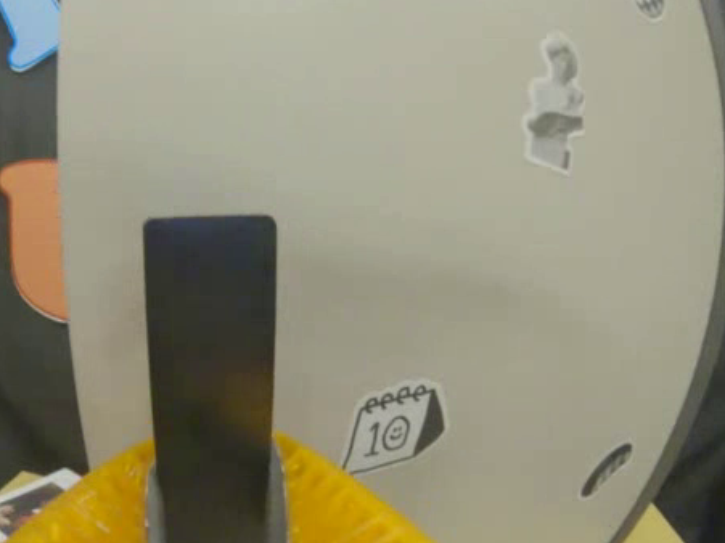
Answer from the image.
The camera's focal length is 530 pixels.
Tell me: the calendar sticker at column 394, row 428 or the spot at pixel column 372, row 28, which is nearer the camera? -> The closer one is the spot at pixel column 372, row 28.
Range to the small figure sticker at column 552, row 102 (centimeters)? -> Around 19.1 cm.
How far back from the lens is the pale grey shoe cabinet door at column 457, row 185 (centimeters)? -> 18.1 cm, roughly.
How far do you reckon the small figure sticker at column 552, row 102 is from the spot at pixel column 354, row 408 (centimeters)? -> approx 15.2 cm
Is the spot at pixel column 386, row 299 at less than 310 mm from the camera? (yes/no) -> yes
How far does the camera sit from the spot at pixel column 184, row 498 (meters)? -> I'd say 0.121 m.
